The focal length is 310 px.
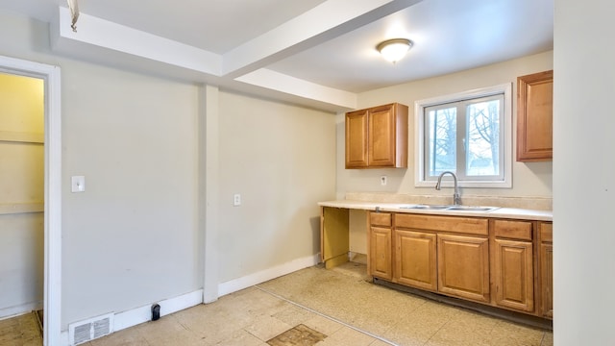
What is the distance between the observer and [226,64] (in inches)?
108

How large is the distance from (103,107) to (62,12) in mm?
693

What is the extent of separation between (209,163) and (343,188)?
2044 millimetres

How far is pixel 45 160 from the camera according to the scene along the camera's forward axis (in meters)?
2.19

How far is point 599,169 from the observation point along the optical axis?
33.0 inches

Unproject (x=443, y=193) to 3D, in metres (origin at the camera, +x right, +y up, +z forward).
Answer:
(1.50, -0.23, 3.46)

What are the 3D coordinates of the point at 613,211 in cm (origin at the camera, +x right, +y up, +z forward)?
(77, -10, 79)

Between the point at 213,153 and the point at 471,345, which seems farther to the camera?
the point at 213,153

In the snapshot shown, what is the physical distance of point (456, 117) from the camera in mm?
3438

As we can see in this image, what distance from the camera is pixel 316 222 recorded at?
424 cm

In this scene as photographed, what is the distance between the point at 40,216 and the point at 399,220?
339 cm

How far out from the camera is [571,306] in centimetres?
96

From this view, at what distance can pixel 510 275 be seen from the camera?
2.47m

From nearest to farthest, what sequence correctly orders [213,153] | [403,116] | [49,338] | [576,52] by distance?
[576,52], [49,338], [213,153], [403,116]

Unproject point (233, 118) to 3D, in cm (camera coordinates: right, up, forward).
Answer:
(-78, 57, 329)

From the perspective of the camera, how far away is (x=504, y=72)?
3027 millimetres

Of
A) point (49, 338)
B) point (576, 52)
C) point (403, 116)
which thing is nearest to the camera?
point (576, 52)

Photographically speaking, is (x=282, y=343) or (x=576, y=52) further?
(x=282, y=343)

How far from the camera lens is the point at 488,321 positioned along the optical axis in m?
2.54

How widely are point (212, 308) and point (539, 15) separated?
3.43 meters

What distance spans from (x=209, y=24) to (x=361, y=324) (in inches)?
100

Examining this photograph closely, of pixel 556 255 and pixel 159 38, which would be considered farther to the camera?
pixel 159 38

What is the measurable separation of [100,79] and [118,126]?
0.38 meters
